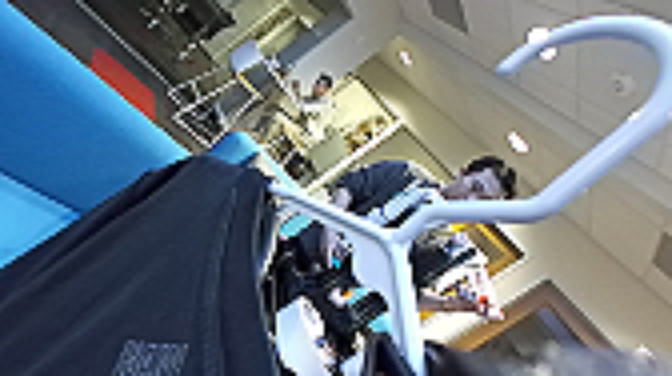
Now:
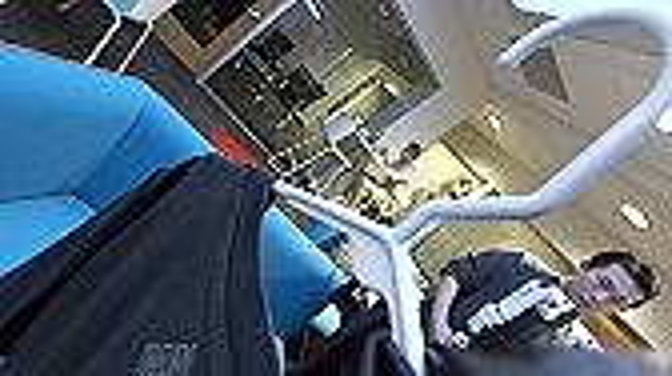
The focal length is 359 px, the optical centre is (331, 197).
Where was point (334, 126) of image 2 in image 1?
[240, 53]
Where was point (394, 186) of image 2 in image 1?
[306, 119]
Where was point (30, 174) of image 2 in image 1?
out of view
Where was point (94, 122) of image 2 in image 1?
out of view
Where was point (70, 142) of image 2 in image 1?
out of view
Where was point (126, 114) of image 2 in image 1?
out of view
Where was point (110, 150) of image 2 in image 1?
out of view
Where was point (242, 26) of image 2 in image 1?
out of view
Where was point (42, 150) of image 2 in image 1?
out of view
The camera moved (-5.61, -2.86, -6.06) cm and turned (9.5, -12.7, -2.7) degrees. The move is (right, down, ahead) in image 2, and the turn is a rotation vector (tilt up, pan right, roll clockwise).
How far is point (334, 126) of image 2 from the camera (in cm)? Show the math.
Same point in image 1: (240, 53)
Lens distortion: small
Without the rotation = (240, 53) rotated by (-9.5, 12.7, 2.7) degrees = (329, 120)
Shift in y = 120 - 126 = -6 px, too small to triangulate
Depth ≈ 345.2 cm
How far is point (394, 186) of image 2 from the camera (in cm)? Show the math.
Same point in image 1: (306, 119)
Lens distortion: small
Without the rotation = (306, 119) rotated by (-9.5, 12.7, 2.7) degrees = (388, 180)
Shift in x = 388 - 394 = -6 px, too small to triangulate
Depth ≈ 360.5 cm
